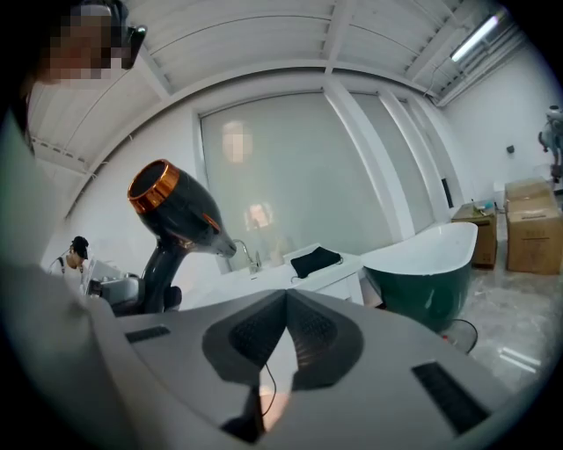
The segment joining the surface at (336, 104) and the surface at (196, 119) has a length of 1649 millimetres.
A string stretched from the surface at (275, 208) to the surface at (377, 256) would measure 891 millimetres.
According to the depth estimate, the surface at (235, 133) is 1176 millimetres from the camera.
